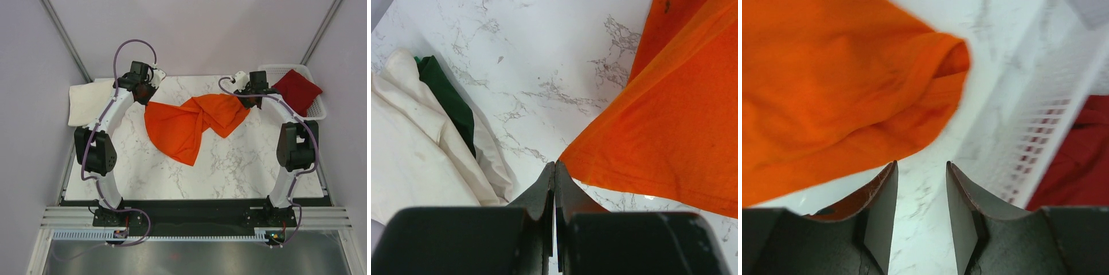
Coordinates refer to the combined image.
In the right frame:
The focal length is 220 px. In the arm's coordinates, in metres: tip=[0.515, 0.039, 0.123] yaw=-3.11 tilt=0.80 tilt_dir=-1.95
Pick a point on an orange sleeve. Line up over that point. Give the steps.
Orange sleeve: pixel (839, 97)
Spot straight below the gripper: (888, 146)
Offset right in the picture ≈ -0.045 m
Offset up in the picture ≈ 0.049 m
Picture right, in the arm's axes = (cos(yaw), sin(yaw)) = (cos(-3.11), sin(-3.11)) = (-1.000, -0.032)
Picture up, in the arm's axes = (-sin(yaw), cos(yaw)) = (0.032, -1.000)
Move = offset right × picture right + offset up × picture up = -0.045 × (-1.000, -0.032) + 0.049 × (0.032, -1.000) = (0.047, -0.048) m
Target = tip + move = (0.515, 0.039) + (0.047, -0.048) = (0.562, -0.009) m
Length of the move = √(0.047² + (-0.048)²) = 0.067 m
Lined up already (within 0.02 m)? 0.067 ≥ 0.02, so no
